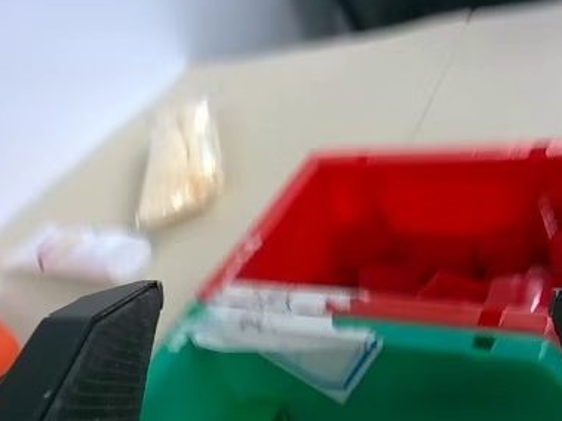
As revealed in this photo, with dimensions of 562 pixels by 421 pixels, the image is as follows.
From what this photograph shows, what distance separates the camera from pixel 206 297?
0.252 m

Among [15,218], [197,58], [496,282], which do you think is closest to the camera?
[496,282]

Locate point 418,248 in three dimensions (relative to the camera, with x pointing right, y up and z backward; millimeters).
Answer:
(74, -20, -310)

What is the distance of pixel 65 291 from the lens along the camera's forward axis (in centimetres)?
48.3

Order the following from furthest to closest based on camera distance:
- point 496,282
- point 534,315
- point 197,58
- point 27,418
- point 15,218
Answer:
point 197,58 > point 15,218 > point 496,282 > point 534,315 > point 27,418

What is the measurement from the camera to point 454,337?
0.618ft

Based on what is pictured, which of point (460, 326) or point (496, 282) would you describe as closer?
point (460, 326)

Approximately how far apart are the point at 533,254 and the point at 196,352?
0.536 feet

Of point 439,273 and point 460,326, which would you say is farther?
point 439,273

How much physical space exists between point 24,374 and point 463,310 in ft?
0.530

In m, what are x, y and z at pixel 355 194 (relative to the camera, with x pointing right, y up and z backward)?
(0.040, 0.008, -0.319)

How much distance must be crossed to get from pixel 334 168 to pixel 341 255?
0.048m

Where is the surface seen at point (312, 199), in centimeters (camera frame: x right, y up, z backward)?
(1.7, 0.6, -31.3)

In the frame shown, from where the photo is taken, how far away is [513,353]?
0.572 feet

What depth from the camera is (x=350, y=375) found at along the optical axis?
21.1cm

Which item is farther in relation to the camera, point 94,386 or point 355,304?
point 355,304

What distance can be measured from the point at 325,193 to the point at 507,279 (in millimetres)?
107

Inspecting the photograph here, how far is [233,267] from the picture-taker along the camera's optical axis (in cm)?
26.3

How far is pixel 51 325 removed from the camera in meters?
0.076

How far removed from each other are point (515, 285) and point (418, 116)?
0.313m

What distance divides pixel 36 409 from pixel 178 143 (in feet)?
1.778

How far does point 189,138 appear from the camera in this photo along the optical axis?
1.943ft

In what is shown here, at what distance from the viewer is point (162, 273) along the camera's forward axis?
17.64 inches
